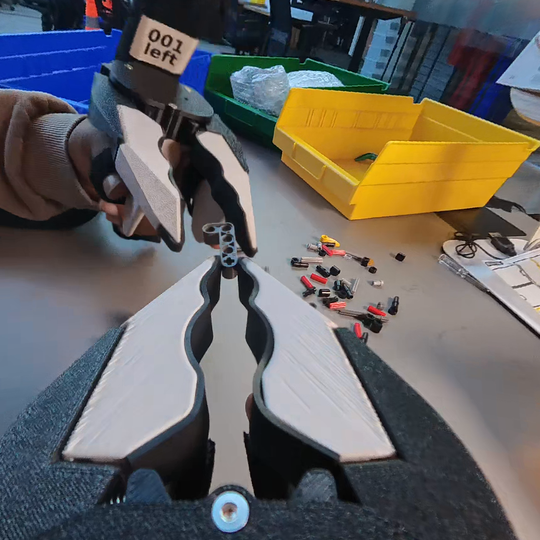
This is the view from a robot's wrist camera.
- Give an estimate of the distance between point (332,276) and point (146,245).
[A] 186 mm
[B] 126 mm
- A
- Along the viewing direction, how far away is point (332,276)?
[A] 599 mm
[B] 342 mm
[C] 1048 mm
[D] 196 mm
- B
- which of point (523,68) and point (64,115) does the camera see from farther away
[A] point (64,115)
[B] point (523,68)
- B
- Compute the depth of point (515,232) in camera coordinates.
[A] 180 mm
[B] 256 mm
[C] 366 mm
[D] 521 mm
- D
